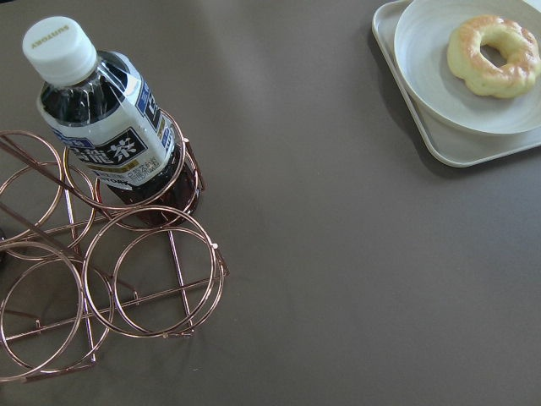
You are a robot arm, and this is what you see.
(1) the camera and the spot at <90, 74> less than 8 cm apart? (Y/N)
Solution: N
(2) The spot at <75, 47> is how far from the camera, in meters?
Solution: approx. 0.190 m
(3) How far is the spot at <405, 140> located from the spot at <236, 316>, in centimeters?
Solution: approx. 25.3 cm
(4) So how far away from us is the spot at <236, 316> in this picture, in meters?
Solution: approx. 0.358 m
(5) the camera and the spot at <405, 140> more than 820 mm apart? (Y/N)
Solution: N
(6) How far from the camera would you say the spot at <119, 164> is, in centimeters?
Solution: approx. 24.8 cm
